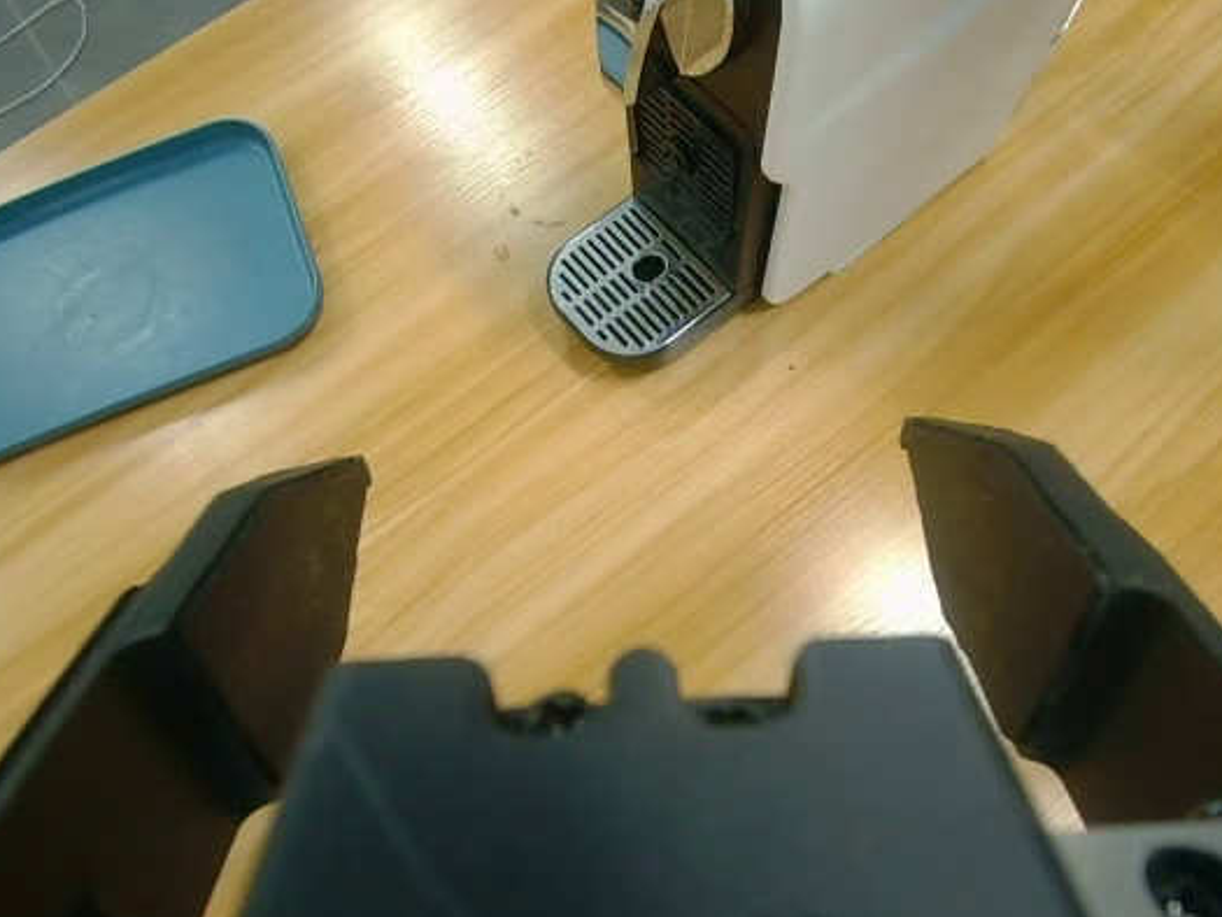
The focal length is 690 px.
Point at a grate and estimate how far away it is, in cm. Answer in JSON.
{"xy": [629, 287], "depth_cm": 36.4}
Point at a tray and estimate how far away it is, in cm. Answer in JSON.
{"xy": [152, 271], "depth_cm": 40.6}
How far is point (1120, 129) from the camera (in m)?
0.408
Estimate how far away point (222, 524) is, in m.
0.088
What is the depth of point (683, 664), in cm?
32.9
